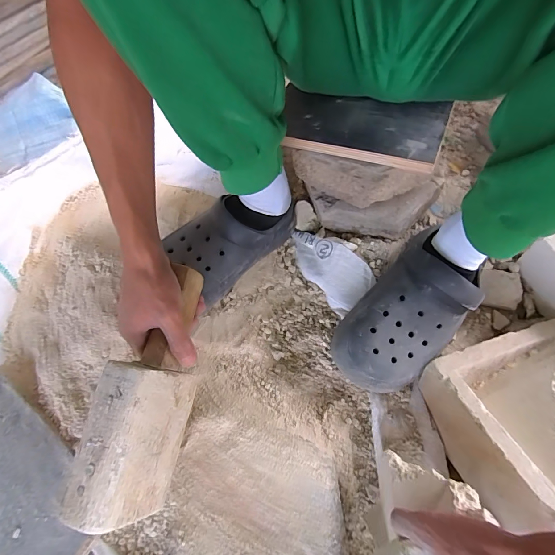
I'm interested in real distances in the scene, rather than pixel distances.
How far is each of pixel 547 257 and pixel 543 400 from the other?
18.2 cm

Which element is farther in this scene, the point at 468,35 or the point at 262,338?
the point at 262,338

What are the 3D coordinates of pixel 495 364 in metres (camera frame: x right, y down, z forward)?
(0.268, 0.107, 0.412)

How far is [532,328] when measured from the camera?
429mm

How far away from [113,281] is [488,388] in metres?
0.51

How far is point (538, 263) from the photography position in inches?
17.71

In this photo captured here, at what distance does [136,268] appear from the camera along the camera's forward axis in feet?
1.11

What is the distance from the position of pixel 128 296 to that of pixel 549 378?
0.47m

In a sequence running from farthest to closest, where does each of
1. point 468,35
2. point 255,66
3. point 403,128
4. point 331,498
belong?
point 403,128, point 331,498, point 468,35, point 255,66

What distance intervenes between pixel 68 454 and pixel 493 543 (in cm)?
44.4

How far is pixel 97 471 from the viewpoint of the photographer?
28.6 cm

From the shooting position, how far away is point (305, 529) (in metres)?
0.36

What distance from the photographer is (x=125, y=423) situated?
296 mm

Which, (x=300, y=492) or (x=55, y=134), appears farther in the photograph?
(x=55, y=134)

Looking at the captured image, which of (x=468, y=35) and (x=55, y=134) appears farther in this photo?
(x=55, y=134)

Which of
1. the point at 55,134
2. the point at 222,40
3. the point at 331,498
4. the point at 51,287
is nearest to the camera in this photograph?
the point at 222,40

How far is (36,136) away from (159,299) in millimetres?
552

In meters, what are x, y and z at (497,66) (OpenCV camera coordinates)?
(0.192, -0.183, 0.291)

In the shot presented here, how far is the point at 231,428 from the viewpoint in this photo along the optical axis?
0.40 m

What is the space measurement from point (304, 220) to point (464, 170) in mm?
291

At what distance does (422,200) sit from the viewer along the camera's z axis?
1.607 ft

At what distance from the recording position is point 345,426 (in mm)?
432

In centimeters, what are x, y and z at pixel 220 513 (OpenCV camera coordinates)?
(-6.2, 25.6, 36.3)
